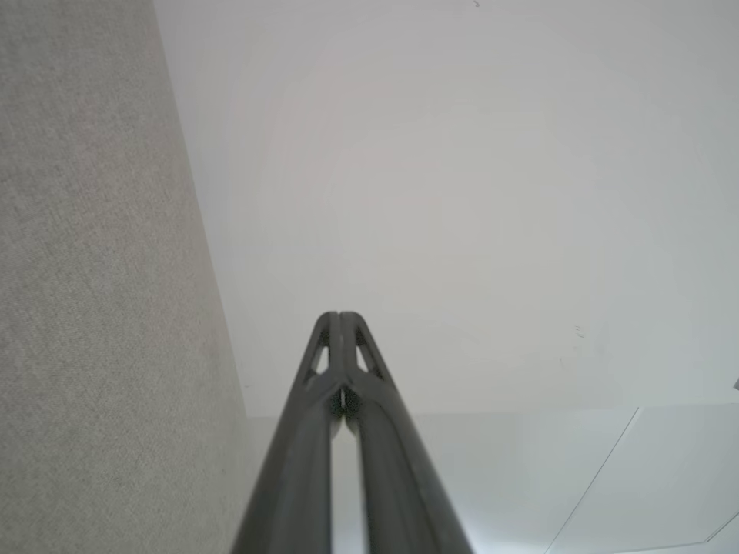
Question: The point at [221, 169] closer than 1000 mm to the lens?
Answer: Yes

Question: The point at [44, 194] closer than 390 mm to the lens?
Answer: Yes

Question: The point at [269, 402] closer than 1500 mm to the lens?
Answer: Yes

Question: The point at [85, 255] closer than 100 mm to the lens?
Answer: No

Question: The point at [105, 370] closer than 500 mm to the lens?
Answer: Yes

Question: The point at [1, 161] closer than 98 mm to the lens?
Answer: No

